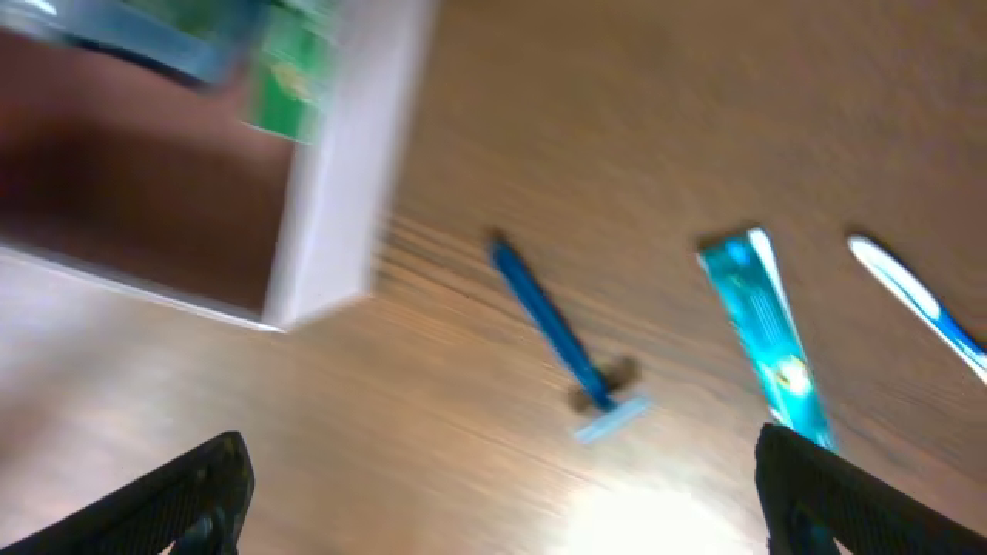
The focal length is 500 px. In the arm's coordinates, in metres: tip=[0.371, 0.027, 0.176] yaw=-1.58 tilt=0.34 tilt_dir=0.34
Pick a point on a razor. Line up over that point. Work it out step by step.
Razor: pixel (563, 347)
Going straight down, the gripper lands at: (530, 305)
Offset right in the image ≈ 0.018 m
Offset up in the image ≈ -0.023 m
Image right, in the arm's axes = (cos(yaw), sin(yaw)) = (cos(-1.58), sin(-1.58)) = (-0.009, -1.000)
Image up, in the arm's axes = (-sin(yaw), cos(yaw)) = (1.000, -0.009)
Move = offset right × image right + offset up × image up = 0.018 × (-0.009, -1.000) + (-0.023) × (1.000, -0.009) = (-0.023, -0.018) m
Target = tip + move = (0.371, 0.027) + (-0.023, -0.018) = (0.348, 0.009) m
Distance to move = √((-0.023)² + (-0.018)²) = 0.029 m
Lined up already (within 0.02 m)? 0.029 ≥ 0.02, so no
